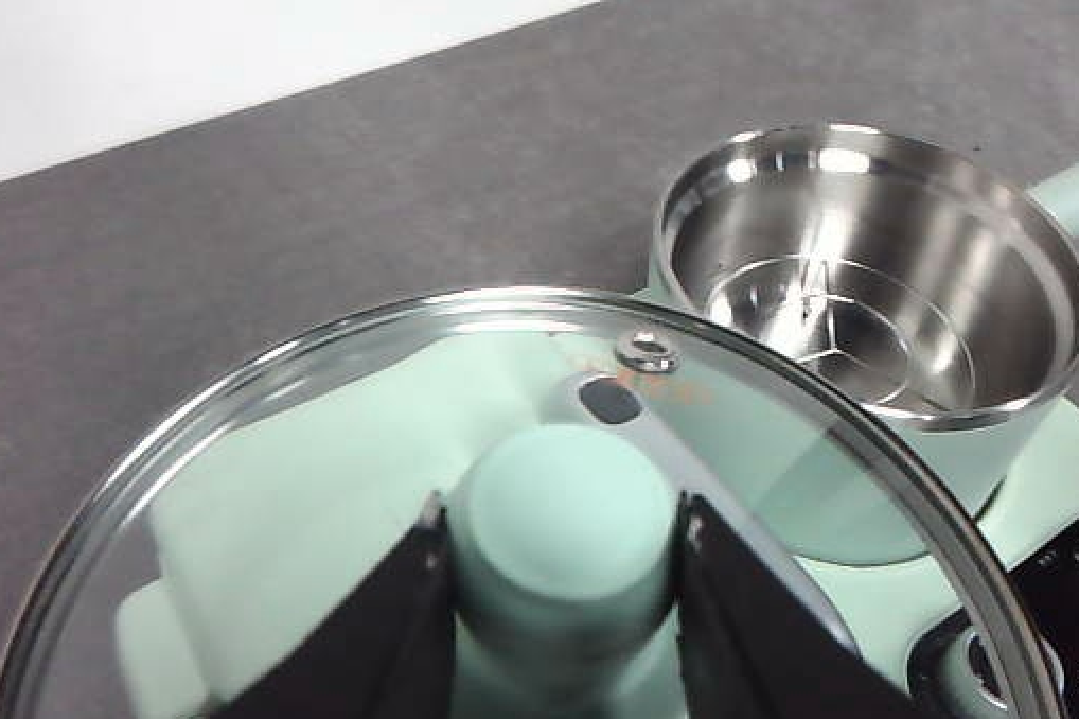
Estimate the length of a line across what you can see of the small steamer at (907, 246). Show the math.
Physical size ≈ 15.0 cm
Endpoints: (742, 134), (1077, 362)
Size in pixels = √((1077 − 742)² + (362 − 134)²) = 405 px
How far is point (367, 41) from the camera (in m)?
0.66
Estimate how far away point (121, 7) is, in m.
0.55
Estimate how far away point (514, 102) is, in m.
0.65
